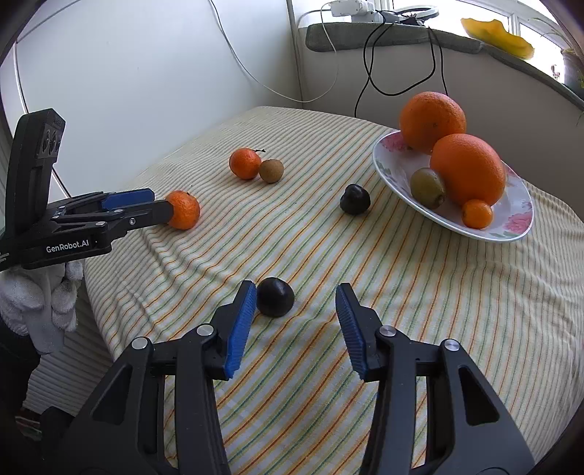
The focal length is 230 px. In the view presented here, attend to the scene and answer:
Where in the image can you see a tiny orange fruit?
(476, 214)

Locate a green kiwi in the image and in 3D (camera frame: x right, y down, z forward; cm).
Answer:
[427,187], at (10.4, -3.4, 14.9)

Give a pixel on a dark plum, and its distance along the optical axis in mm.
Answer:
(275, 296), 125 mm

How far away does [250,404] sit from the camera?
95 mm

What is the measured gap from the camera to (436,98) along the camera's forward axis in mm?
153

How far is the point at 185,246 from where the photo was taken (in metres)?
0.18

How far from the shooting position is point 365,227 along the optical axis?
0.577 feet

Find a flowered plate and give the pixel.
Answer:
[511,223]

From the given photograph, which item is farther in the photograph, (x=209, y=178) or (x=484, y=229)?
(x=209, y=178)

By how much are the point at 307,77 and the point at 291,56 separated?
0.256 feet

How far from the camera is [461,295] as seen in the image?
118 mm

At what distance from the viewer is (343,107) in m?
0.51

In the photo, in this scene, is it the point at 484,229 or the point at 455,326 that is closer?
the point at 455,326

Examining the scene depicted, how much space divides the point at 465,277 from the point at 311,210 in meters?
0.14

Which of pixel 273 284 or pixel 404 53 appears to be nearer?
pixel 273 284

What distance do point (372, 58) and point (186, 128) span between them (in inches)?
15.94

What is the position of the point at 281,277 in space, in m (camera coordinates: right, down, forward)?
(-0.008, 0.032, 0.152)

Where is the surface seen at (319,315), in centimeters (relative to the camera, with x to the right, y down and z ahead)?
(1.6, 5.1, 13.0)

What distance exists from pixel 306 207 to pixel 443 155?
131 mm

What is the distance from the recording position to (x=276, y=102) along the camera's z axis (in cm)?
51.6

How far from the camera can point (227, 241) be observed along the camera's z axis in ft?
0.60
